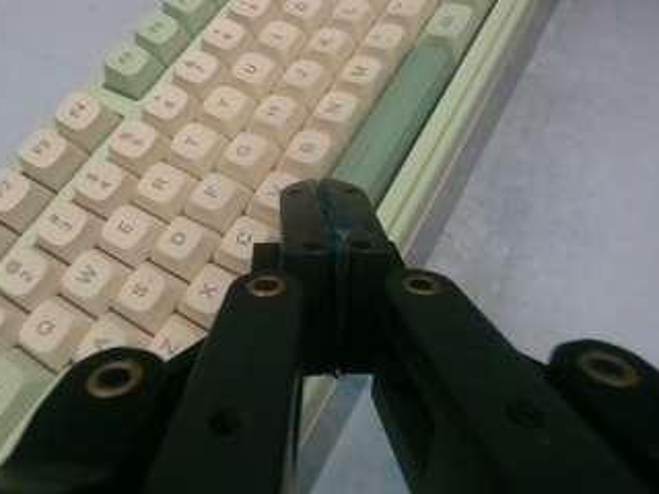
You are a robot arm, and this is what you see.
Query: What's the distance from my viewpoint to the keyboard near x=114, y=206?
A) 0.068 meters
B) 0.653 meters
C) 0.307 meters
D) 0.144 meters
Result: D
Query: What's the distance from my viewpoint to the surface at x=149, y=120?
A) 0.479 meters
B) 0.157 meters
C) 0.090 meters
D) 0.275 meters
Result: B
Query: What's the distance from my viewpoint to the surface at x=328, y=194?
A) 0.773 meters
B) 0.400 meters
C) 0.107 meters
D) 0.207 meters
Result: C
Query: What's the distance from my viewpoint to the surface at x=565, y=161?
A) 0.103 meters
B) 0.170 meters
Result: B
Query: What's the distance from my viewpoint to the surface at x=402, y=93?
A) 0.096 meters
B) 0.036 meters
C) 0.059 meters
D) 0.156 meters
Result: D
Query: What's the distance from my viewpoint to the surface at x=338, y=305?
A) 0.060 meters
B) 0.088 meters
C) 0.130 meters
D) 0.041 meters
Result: B
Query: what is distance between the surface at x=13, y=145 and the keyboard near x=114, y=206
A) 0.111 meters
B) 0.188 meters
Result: A
